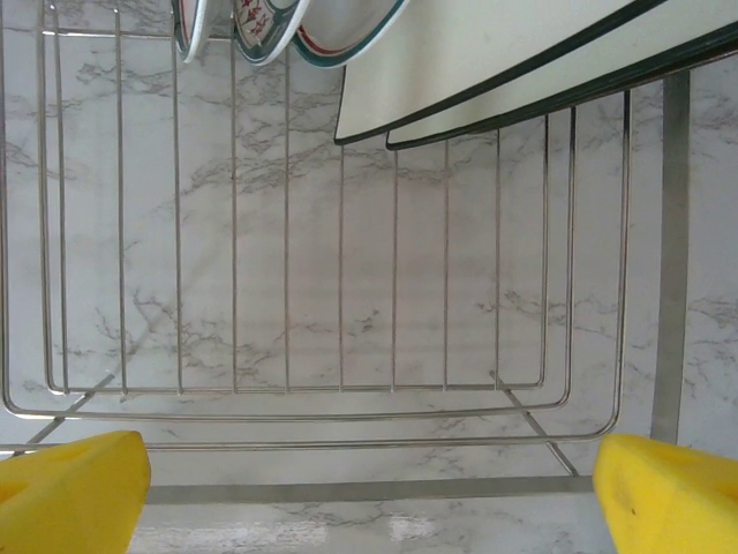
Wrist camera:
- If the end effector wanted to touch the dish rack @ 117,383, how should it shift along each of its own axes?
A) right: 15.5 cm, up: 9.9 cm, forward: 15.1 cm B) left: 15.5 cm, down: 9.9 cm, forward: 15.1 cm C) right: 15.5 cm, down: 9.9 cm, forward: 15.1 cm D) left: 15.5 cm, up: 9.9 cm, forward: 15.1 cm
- B) left: 15.5 cm, down: 9.9 cm, forward: 15.1 cm
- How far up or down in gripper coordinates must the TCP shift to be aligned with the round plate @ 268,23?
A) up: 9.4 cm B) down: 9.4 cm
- A) up: 9.4 cm
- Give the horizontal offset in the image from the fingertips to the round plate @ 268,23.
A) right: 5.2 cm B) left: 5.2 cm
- B) left: 5.2 cm
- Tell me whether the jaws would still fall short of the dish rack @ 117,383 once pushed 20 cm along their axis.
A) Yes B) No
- B) No
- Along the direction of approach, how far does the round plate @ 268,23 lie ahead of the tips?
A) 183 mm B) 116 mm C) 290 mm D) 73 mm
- A) 183 mm
